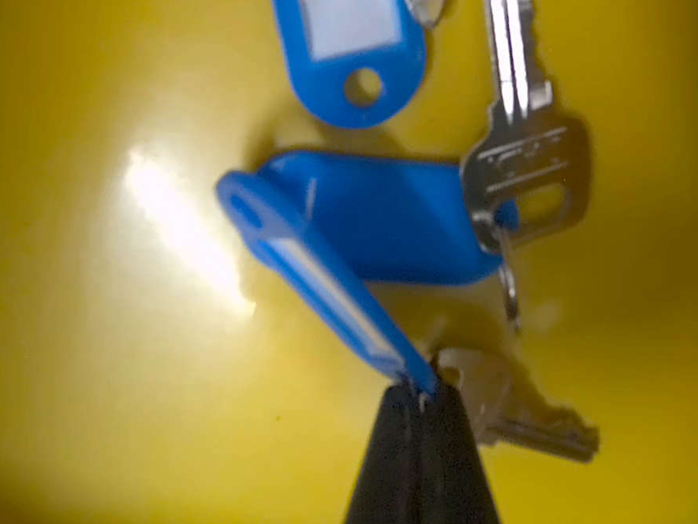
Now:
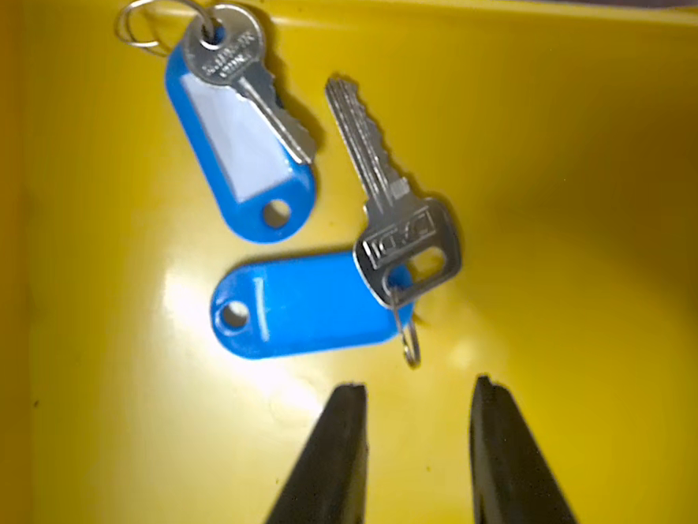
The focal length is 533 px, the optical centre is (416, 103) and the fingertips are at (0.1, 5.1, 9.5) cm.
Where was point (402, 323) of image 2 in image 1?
[493, 267]
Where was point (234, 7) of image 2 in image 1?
out of view
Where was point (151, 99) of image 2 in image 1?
out of view
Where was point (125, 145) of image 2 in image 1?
out of view
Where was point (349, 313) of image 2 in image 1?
[431, 243]
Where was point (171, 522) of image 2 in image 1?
[128, 446]
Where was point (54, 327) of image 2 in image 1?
out of view
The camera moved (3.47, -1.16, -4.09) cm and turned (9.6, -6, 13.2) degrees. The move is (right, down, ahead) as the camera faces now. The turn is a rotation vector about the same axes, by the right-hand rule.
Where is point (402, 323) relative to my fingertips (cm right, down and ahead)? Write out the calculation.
In image 1: (493, 267)
Lens distortion: small
Corrected for the turn = (493, 267) rotated by (-9.6, 6, -13.2) degrees = (608, 345)
Disparity in x = 608 - 402 = 206 px
Pixels from centre = 608 - 416 = 192 px
Depth = (focal length * move right - pixels from centre * move ahead) / disparity = (533 * 3.47 - 192 * (-4.09)) / 206 = (1849.51 - (-785.28)) / 206 = 2634.79 / 206 = 12.8 cm
Right of the camera ~ -0.3 cm
Down from the camera ~ 4.9 cm
From the fingertips = (right, down, depth) - fingertips = (-0.3, 4.9, 12.8) - (0.1, 5.1, 9.5) = (-0.4, -0.2, 3.3) cm
Between the fingers? no
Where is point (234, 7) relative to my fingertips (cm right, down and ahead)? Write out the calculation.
In image 1: out of view, so can't triangulate
Depth ~ 11.8 cm
Right of the camera = (x - centre x) * depth / focal length = (234 - 416) * 11.8 / 533 = -4.0 cm
Down from the camera = (y - centre y) * depth / focal length = (7 - 103) * 11.8 / 533 = -2.1 cm
From the fingertips = (right, down, depth) - fingertips = (-4.0, -2.1, 11.8) - (0.1, 5.1, 9.5) = (-4.1, -7.2, 2.3) cm
Between the fingers? no
